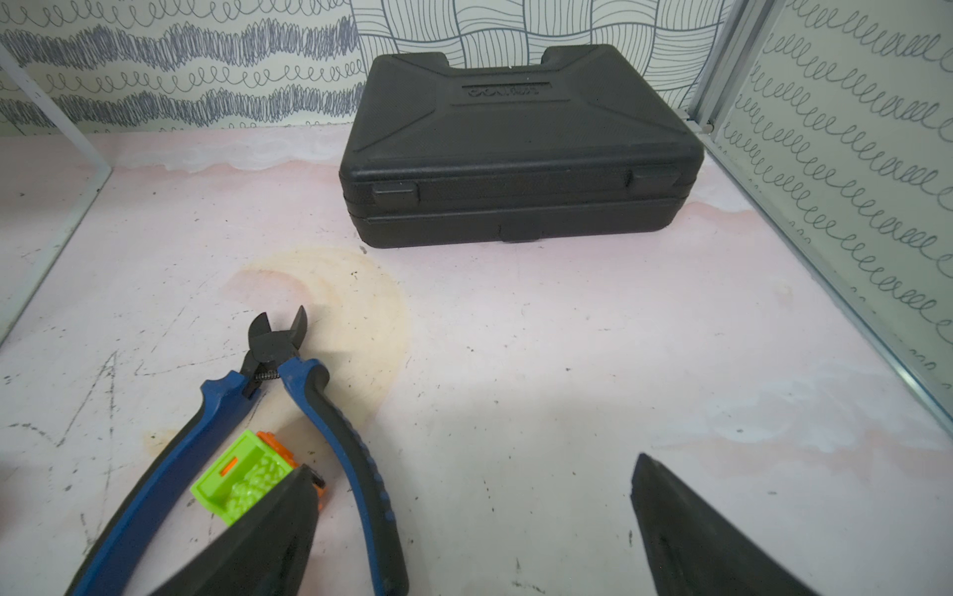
Prompt: Which of the shut black case and the green car is the camera farther from?
Response: The shut black case is farther.

Prompt: Measure longest side of the shut black case. Use centimeters.
Response: My estimate is 22.1cm.

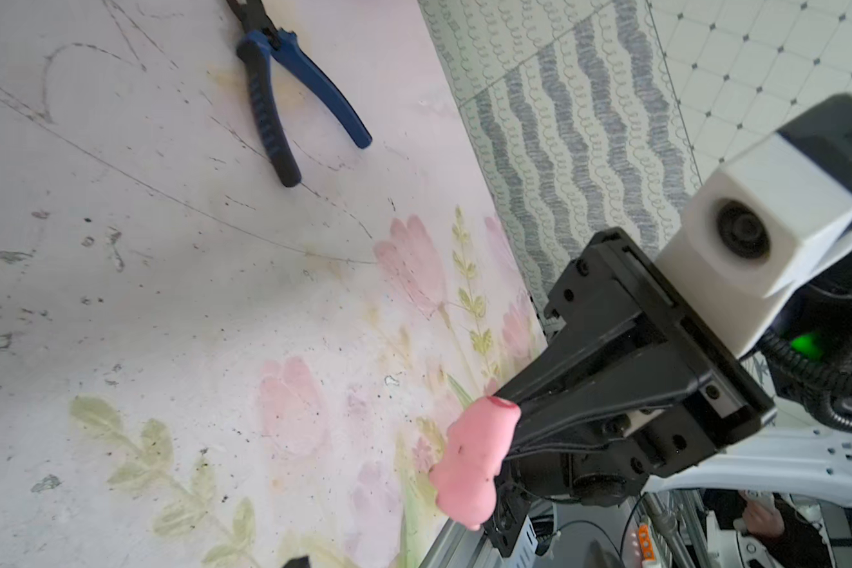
Prompt: Measure longest side of the pig. Use centimeters.
Response: My estimate is 4.4cm.

